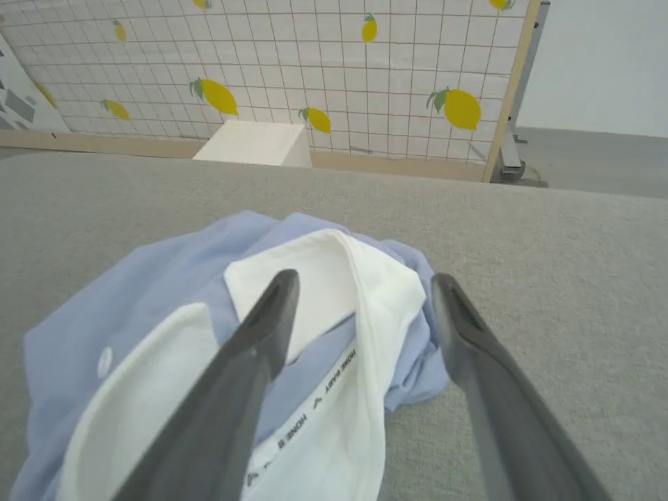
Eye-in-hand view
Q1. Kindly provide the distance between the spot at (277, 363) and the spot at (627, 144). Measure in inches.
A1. 45.9

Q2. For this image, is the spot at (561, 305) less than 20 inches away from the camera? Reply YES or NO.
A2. YES

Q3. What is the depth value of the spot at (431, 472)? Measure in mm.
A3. 172

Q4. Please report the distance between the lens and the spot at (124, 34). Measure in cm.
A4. 81.8

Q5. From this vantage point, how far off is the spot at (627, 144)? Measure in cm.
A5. 86.8

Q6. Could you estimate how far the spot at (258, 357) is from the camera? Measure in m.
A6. 0.081

